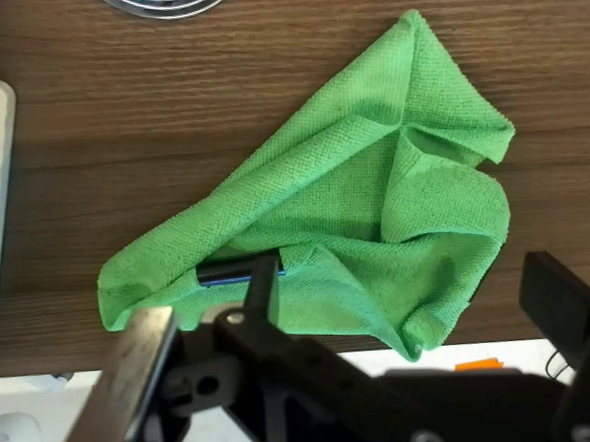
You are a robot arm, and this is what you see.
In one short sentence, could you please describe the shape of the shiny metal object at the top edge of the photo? The part in view is curved, like the edge of a set of rings.
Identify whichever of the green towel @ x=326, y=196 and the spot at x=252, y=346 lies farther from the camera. Out of the green towel @ x=326, y=196 and the spot at x=252, y=346, the one further from the camera is the green towel @ x=326, y=196.
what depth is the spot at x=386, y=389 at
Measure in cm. The distance from the camera to the spot at x=386, y=389 is 7.9 cm.
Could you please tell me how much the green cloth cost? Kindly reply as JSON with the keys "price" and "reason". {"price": null, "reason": "The photo doesn't show what the cloth cost, so I can't tell."}
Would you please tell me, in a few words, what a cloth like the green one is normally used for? Wiping and drying surfaces.
